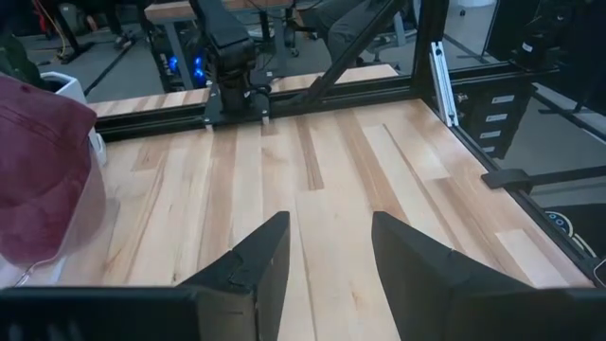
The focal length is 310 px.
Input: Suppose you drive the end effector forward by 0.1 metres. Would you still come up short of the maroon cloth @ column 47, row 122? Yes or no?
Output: yes
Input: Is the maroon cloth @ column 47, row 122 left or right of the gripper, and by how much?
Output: left 29.2 centimetres
